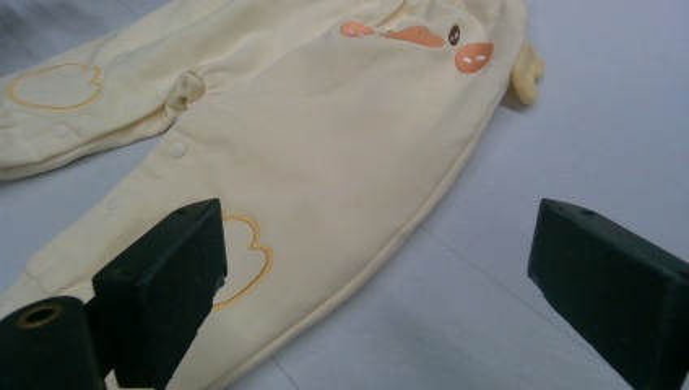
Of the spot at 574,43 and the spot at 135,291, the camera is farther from the spot at 574,43.
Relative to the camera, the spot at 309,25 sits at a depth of 28 cm.
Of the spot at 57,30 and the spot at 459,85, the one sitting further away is the spot at 57,30.
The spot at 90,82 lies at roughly 25 cm from the camera.
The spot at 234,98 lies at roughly 23 cm from the camera.
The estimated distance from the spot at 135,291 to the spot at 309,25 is 27 cm.
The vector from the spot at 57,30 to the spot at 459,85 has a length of 36 cm.
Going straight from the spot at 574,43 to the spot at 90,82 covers 35 cm.
